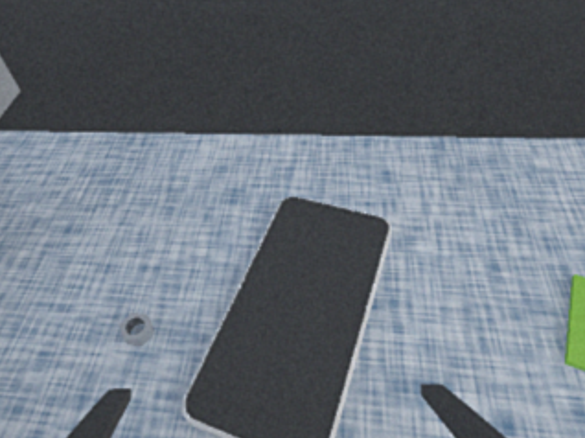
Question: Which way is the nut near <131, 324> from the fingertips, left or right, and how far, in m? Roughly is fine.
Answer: 0.08 m left

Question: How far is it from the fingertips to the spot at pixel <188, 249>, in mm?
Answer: 155 mm

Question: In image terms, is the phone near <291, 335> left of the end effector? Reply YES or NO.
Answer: NO

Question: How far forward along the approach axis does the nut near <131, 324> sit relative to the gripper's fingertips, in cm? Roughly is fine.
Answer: 11 cm

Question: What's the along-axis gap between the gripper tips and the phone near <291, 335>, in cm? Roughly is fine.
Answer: 9 cm

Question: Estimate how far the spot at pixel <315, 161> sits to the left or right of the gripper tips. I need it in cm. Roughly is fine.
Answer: 4 cm right

